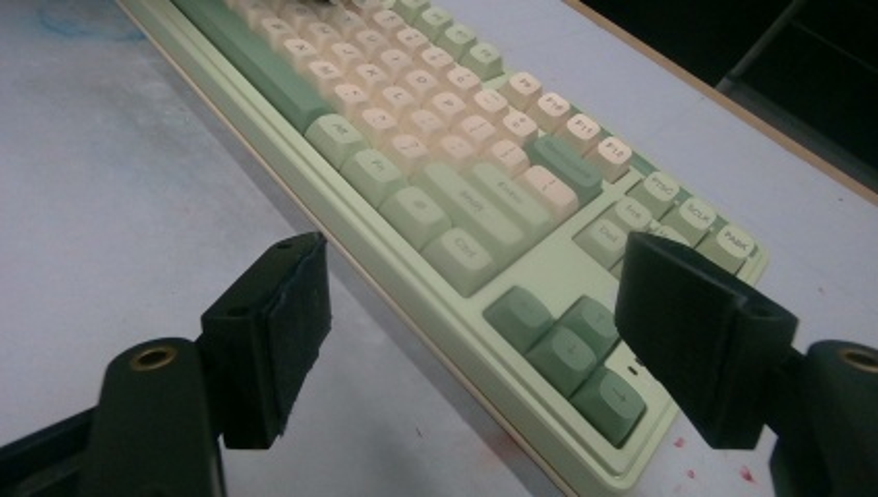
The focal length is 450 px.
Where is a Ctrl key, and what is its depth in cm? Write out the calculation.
Pixel: (456, 253)
Opposite edges: (440, 238), (484, 282)
Apparent span = sqrt((484 - 440)^2 + (282 - 238)^2) = 62 px
Real span ≈ 2.1 cm
Depth = focal length * real span / apparent span = 450 * 2.1 / 62 = 15.2 cm
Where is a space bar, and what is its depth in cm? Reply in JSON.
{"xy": [290, 94], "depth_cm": 18.4}
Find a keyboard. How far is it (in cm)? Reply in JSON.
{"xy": [471, 187], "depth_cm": 17.7}
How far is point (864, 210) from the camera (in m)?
0.345
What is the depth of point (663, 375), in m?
0.085
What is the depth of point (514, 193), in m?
0.181
